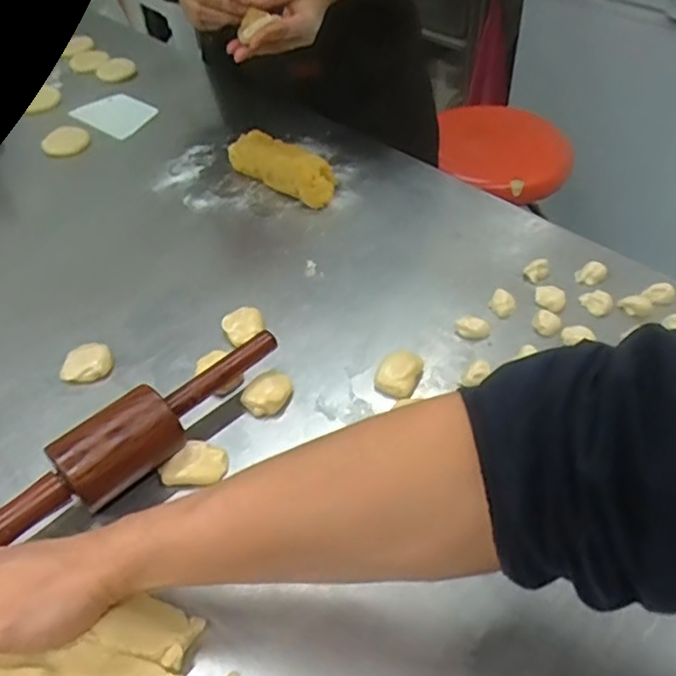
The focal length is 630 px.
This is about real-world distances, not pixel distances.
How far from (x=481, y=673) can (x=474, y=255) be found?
1.472 ft

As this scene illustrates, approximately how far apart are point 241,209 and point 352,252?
0.160m

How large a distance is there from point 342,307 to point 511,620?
13.20 inches

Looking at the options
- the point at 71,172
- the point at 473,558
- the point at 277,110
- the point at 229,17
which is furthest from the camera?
the point at 277,110

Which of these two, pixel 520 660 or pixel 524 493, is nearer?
pixel 524 493

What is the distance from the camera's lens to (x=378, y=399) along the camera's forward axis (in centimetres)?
57.2

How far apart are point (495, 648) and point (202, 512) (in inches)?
8.43

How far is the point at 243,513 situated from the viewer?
356mm

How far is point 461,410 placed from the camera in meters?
0.326

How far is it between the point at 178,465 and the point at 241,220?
351 millimetres

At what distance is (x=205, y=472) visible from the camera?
51.2cm

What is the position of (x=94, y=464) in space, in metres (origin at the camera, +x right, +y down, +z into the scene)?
(-0.178, 0.092, 0.461)

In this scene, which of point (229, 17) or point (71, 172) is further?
point (71, 172)

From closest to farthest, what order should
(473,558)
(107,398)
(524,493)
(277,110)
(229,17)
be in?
(524,493) → (473,558) → (107,398) → (229,17) → (277,110)

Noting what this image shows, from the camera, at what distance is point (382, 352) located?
0.608 metres

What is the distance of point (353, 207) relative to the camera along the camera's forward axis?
78.5 cm

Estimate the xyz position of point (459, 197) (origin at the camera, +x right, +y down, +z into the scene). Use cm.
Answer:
(15.2, -17.6, 79.3)

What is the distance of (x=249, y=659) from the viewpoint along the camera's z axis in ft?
1.381

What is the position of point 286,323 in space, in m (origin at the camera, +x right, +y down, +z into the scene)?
(-0.051, -0.015, 0.631)

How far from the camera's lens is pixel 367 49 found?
3.214ft

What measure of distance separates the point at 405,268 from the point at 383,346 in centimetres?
13.0

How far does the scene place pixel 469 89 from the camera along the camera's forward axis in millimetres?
1993

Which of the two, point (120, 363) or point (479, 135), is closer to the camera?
point (120, 363)
